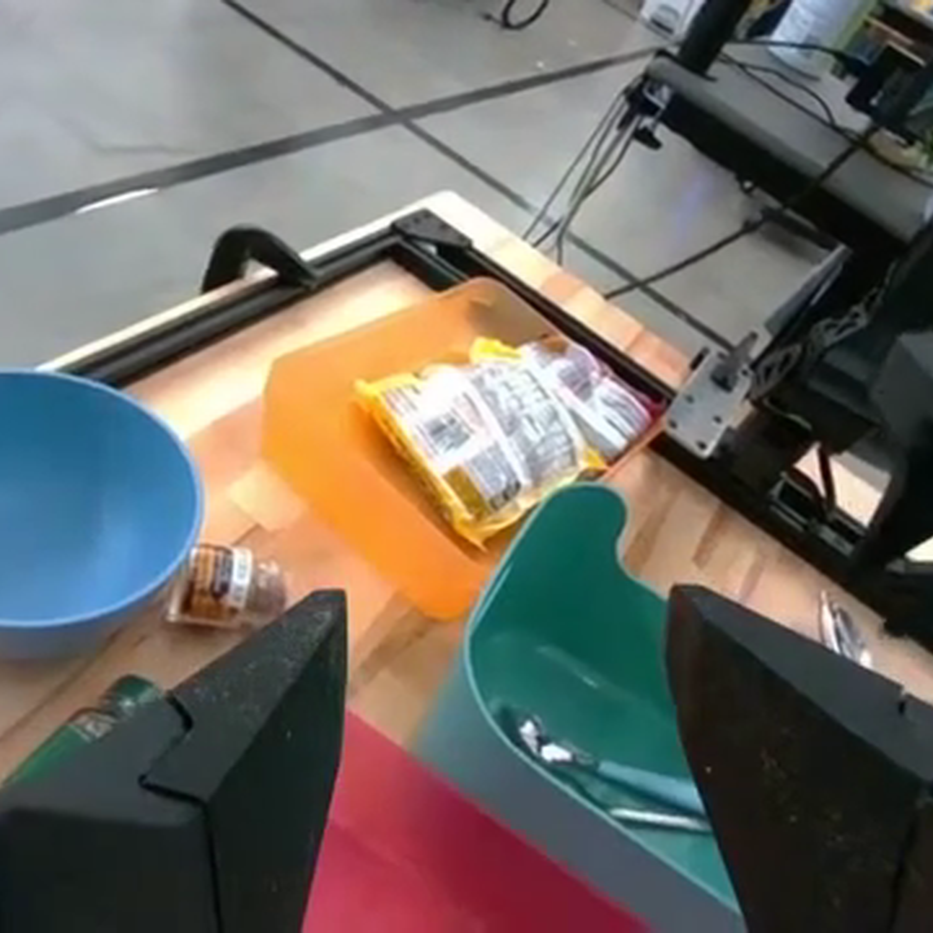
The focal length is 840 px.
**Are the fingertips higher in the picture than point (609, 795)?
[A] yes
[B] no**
A

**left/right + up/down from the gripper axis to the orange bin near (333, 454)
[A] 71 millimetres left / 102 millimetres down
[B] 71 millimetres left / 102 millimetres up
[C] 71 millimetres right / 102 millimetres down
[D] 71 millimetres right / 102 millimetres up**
A

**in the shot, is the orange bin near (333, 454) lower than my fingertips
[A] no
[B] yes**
A

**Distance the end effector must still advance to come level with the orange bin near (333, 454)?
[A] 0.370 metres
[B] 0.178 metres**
A

